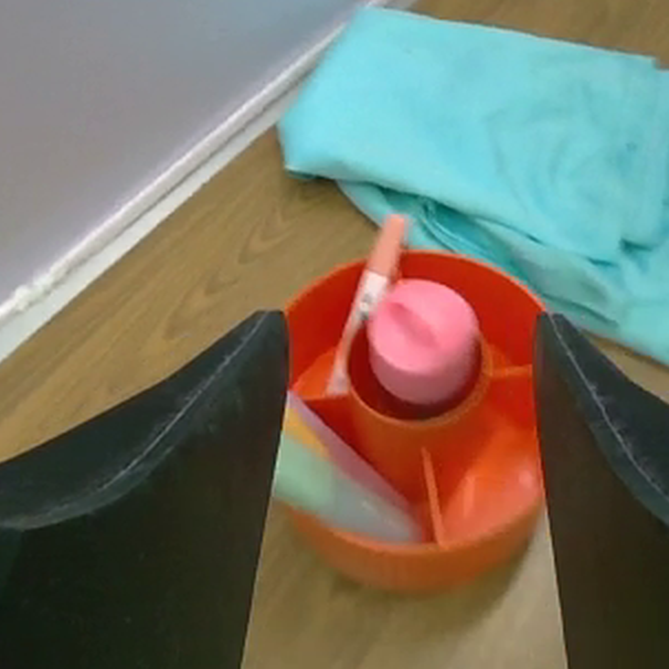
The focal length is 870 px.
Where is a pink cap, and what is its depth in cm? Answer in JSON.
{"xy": [422, 330], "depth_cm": 33.4}
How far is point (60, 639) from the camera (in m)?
0.062
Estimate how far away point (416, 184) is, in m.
0.539
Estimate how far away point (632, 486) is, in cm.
7.6
